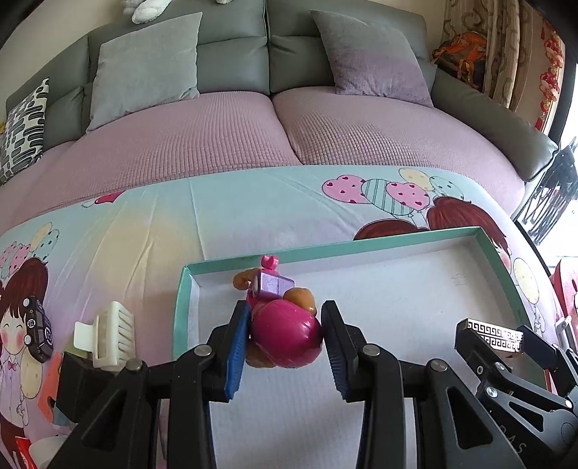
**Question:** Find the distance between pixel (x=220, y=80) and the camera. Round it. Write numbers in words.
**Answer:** Sixty-three centimetres.

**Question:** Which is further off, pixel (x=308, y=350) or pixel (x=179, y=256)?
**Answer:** Pixel (x=179, y=256).

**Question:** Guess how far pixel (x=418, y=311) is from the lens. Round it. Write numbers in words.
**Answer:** Sixteen centimetres.

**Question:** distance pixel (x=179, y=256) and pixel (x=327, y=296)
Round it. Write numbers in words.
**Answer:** Thirteen centimetres.

